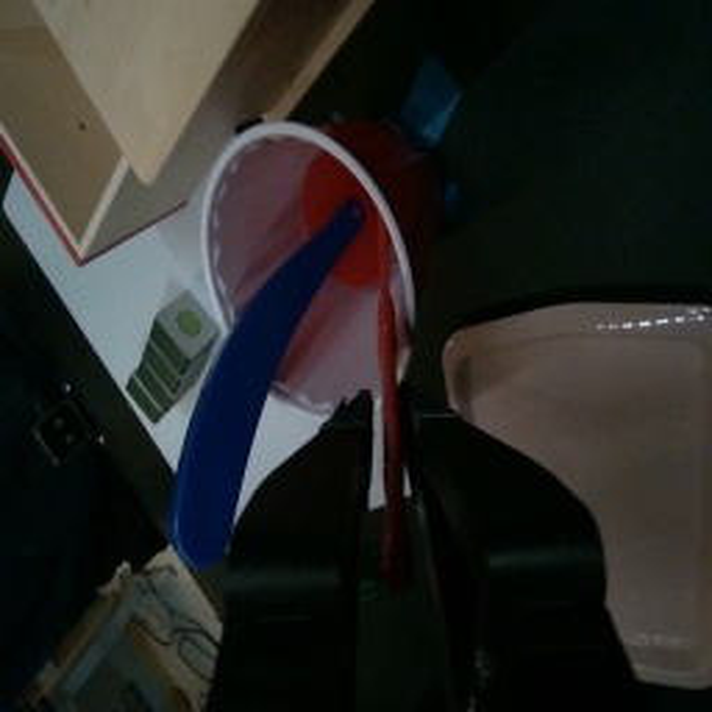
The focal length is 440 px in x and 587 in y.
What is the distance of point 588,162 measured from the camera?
0.216 meters

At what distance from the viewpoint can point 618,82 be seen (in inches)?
7.83

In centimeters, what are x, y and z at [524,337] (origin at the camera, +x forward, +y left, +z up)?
(25.7, -9.8, 0.8)

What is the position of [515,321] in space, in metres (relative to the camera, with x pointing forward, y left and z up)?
(0.255, -0.092, 0.016)

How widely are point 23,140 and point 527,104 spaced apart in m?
0.285

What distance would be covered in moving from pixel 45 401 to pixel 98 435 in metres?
0.072

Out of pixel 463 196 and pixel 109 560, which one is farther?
pixel 109 560

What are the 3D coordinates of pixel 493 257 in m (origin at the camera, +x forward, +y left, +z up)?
(0.253, -0.079, 0.044)

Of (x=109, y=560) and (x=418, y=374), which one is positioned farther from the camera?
(x=109, y=560)

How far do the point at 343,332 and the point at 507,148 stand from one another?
4.44 inches

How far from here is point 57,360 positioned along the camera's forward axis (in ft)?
1.599

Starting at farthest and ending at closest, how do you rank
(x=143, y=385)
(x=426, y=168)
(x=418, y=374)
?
(x=143, y=385), (x=418, y=374), (x=426, y=168)

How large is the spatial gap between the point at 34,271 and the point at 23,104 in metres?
0.223

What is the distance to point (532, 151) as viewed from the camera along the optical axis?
0.734ft

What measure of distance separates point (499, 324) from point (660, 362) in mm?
87

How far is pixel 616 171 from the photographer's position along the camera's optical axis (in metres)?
0.213

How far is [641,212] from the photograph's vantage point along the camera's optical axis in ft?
0.707

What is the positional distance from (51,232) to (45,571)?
1.123 feet

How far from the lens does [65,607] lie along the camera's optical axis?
1.866 ft

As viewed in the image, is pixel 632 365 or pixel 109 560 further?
pixel 109 560

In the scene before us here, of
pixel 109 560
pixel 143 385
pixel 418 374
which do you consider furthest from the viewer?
pixel 109 560

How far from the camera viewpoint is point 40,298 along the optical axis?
45.4 cm

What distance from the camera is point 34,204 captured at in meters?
0.396
